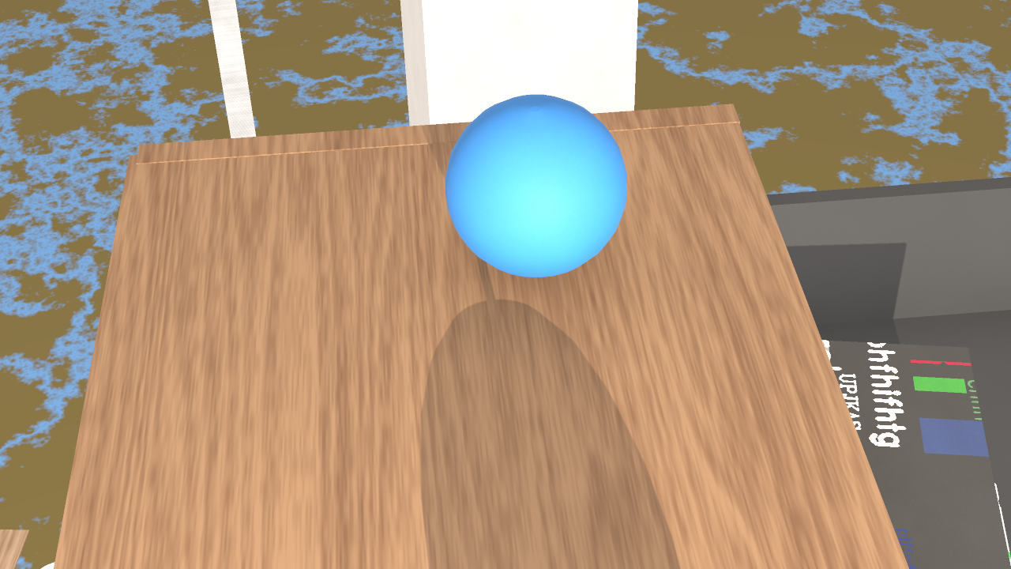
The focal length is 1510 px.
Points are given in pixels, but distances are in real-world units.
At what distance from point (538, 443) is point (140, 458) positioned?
5.15 inches

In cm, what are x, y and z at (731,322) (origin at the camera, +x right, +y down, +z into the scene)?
(8.1, 1.3, 54.3)

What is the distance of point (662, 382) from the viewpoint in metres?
0.519

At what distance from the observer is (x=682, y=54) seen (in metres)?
2.778

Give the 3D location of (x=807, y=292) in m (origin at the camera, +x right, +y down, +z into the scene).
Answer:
(0.137, 0.004, 0.685)

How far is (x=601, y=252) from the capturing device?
0.576 meters

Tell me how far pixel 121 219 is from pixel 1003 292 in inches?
15.53

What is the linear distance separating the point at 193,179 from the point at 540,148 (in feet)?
0.561

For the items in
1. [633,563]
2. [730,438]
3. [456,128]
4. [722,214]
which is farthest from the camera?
[456,128]

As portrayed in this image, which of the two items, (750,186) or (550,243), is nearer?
(550,243)

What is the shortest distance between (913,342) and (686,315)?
185 mm

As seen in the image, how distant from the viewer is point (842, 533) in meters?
0.465

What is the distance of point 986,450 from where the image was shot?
0.530m

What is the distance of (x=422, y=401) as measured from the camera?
0.515 metres

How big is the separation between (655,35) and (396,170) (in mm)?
2272

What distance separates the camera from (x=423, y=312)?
551 millimetres

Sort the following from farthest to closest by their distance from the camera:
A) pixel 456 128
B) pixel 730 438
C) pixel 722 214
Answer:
pixel 456 128
pixel 722 214
pixel 730 438

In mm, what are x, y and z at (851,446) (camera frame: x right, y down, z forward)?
(113, 53, 493)

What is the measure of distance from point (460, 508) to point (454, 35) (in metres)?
1.383

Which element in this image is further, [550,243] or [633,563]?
[550,243]

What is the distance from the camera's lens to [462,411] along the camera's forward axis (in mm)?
510

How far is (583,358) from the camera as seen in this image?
53.0 centimetres
